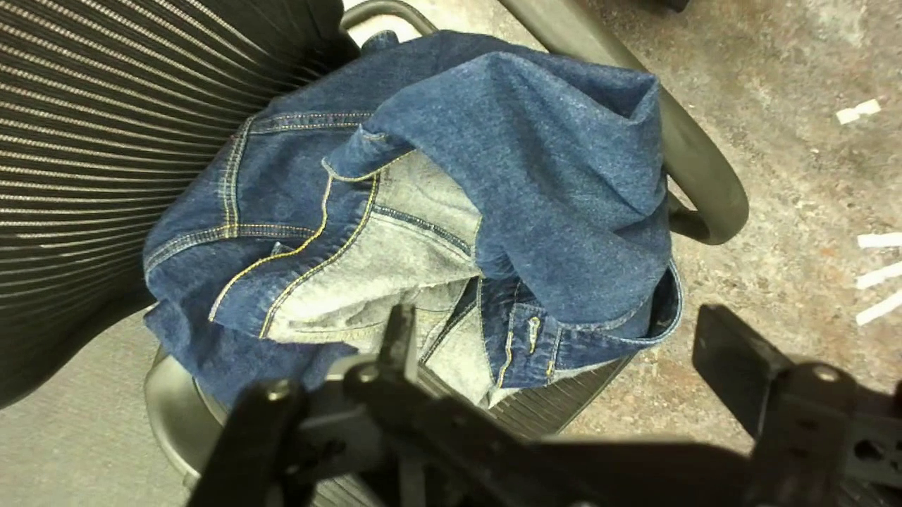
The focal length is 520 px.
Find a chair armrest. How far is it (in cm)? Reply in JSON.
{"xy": [711, 203], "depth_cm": 32.6}
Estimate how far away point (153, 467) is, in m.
1.120
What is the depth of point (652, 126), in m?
0.262
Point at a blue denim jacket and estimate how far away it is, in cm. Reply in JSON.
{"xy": [563, 162], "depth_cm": 29.3}
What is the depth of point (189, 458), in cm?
53.4
